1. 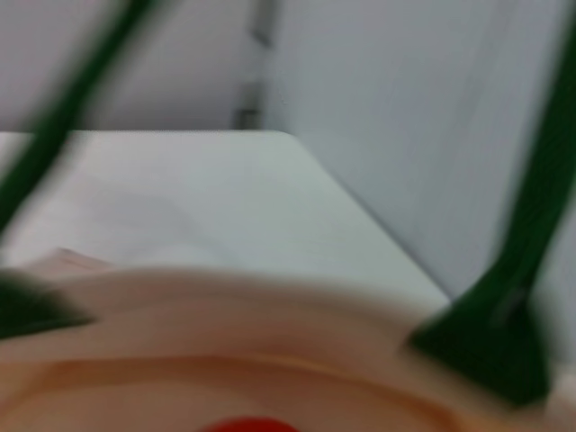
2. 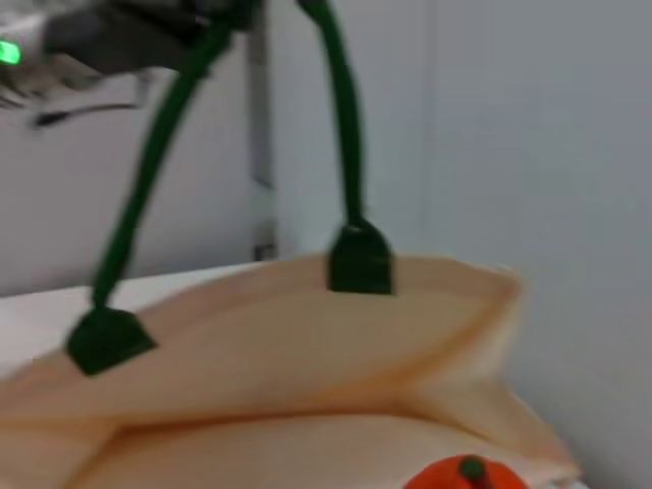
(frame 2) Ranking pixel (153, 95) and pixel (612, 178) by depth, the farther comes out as pixel (153, 95).
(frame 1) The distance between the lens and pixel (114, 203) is 0.56 m.
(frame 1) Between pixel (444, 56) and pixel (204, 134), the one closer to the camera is pixel (444, 56).
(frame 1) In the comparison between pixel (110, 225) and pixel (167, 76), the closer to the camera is pixel (110, 225).
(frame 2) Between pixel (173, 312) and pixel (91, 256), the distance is 0.60 m.
